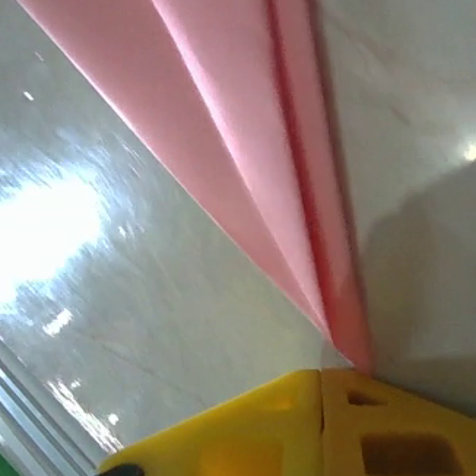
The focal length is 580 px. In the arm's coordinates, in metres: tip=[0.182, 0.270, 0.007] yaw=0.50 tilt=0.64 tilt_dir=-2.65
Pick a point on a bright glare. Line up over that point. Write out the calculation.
Bright glare: pixel (15, 222)
Going straight down, the gripper lands at: (325, 402)
Error right in the image ≈ -0.103 m
Error up in the image ≈ -0.001 m
Image right, in the arm's axes = (cos(yaw), sin(yaw)) = (cos(0.50), sin(0.50)) = (0.878, 0.479)
Image up, in the arm's axes = (-sin(yaw), cos(yaw)) = (-0.479, 0.878)
Move = error right × image right + error up × image up = -0.103 × (0.878, 0.479) + (-0.001) × (-0.479, 0.878) = (-0.090, -0.050) m
Goal = tip + move = (0.182, 0.270) + (-0.090, -0.050) = (0.092, 0.220) m
Distance to move = √((-0.090)² + (-0.050)²) = 0.103 m
Lined up before the move (within 0.02 m)? 0.103 ≥ 0.02, so no
